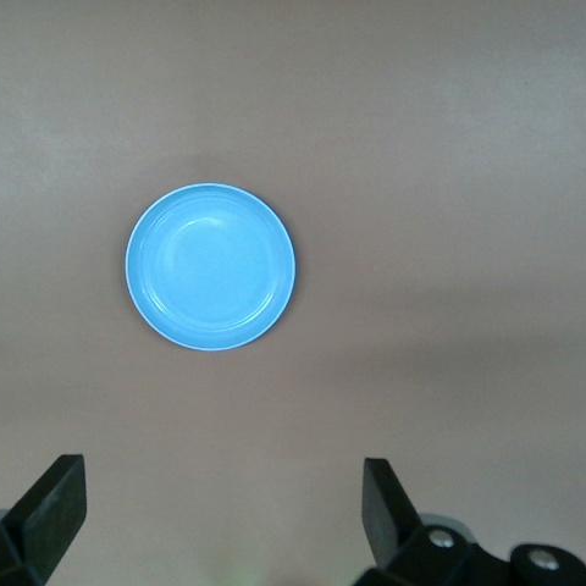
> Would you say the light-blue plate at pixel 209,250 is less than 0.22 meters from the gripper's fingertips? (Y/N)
N
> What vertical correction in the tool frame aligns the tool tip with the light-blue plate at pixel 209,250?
0.065 meters up
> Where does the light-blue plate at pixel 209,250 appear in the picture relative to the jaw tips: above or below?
above
